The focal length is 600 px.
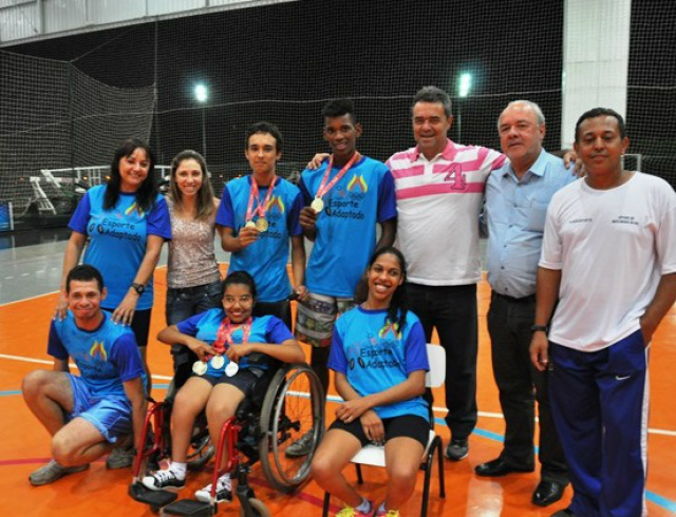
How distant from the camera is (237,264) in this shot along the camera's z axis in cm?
292

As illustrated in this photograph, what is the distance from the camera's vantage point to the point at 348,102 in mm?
2695

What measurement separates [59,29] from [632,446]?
606 inches

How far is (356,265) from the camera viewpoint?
2785 mm

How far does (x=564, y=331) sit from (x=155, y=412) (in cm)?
169

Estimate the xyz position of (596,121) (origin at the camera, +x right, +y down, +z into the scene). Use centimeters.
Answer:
(89, -47, 206)

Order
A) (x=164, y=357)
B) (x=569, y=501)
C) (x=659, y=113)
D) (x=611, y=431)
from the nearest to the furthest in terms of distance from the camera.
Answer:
(x=611, y=431)
(x=569, y=501)
(x=164, y=357)
(x=659, y=113)

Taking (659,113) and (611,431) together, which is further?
(659,113)

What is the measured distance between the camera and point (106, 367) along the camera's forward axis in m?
2.83

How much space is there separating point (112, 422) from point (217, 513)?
2.18 ft

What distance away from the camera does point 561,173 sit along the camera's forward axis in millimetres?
2479

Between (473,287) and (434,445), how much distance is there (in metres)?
0.85

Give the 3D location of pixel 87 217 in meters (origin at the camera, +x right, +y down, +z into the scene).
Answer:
(-1.25, -0.20, 2.97)

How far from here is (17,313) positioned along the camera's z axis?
6.12 meters

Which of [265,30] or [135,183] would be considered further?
[265,30]

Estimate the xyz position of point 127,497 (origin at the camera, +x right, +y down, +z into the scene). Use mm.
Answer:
(-941, 1069, 2668)

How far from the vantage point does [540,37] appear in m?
12.3

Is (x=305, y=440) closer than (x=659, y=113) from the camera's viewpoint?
Yes

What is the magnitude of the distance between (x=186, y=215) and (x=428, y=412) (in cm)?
157

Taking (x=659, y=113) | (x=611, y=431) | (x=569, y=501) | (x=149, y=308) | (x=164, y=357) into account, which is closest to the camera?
(x=611, y=431)

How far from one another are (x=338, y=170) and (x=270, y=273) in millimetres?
595

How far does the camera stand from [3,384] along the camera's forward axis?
4.10 m

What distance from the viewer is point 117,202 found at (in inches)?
117
